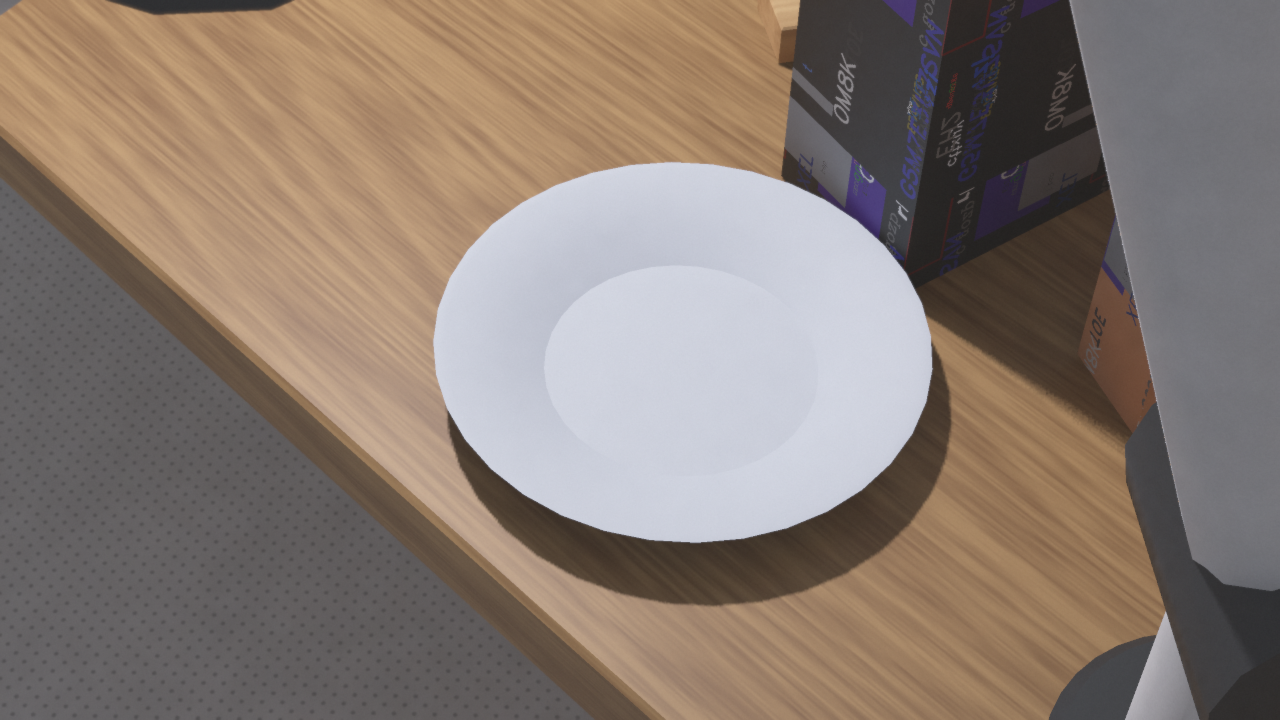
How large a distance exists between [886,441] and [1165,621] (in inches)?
5.56

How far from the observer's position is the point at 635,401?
2.154ft

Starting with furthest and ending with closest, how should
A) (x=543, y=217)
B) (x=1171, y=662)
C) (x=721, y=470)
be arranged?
(x=543, y=217) → (x=721, y=470) → (x=1171, y=662)

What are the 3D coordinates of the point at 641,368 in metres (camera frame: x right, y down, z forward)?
(0.000, 0.003, 0.665)

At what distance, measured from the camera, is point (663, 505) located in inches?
24.48

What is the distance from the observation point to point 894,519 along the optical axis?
0.636 m

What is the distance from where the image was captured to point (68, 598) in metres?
1.419

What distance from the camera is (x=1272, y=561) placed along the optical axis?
43.6 centimetres

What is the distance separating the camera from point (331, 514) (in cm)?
146.8

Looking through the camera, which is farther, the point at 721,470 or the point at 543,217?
the point at 543,217

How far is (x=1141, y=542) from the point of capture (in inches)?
24.93

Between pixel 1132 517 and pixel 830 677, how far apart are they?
106mm

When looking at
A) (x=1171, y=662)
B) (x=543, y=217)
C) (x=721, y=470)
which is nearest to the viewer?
(x=1171, y=662)

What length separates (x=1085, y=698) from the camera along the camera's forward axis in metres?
0.558

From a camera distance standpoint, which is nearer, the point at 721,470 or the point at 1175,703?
the point at 1175,703

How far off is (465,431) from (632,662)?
8.3 cm

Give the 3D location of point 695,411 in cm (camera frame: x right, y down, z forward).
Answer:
(1.6, 1.5, 65.5)

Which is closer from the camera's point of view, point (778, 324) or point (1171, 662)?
point (1171, 662)

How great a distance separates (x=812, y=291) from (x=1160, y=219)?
1.044ft

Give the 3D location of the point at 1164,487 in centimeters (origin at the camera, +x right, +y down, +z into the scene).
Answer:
(11.4, 2.8, 47.9)

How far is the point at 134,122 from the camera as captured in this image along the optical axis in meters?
0.732

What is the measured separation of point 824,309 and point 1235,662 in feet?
0.826

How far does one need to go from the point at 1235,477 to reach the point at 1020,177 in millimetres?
279
